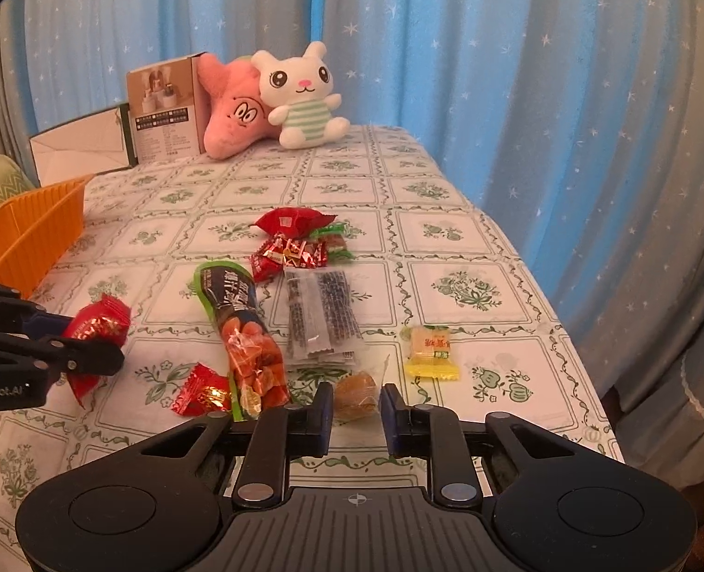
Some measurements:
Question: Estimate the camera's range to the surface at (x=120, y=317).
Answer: 16.4 centimetres

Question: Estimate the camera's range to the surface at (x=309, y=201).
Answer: 36.3 centimetres

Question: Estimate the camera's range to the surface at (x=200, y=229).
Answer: 32.4 centimetres

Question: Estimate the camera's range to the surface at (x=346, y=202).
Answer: 36.3 centimetres

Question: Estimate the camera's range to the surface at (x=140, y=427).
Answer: 15.7 centimetres

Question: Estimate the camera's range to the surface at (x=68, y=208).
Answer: 29.1 centimetres

